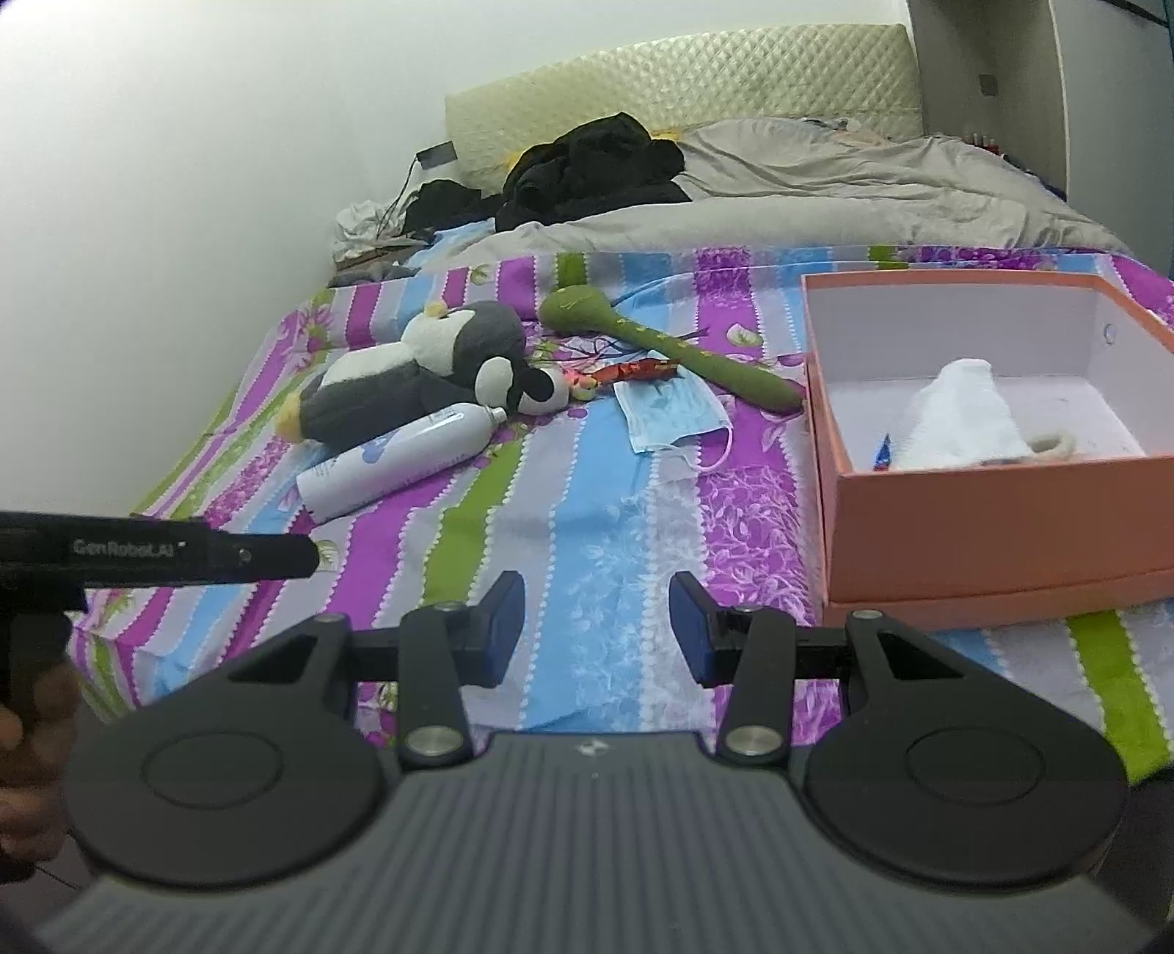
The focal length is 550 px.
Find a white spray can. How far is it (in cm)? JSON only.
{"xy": [400, 463], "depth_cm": 52.9}
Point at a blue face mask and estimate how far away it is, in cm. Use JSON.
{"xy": [672, 412], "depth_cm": 53.1}
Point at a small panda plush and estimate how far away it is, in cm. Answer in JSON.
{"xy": [525, 386], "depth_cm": 56.5}
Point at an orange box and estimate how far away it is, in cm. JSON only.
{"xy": [976, 529], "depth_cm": 22.1}
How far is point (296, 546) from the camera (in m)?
0.202
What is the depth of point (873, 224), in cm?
68.5
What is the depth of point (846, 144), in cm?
102.6
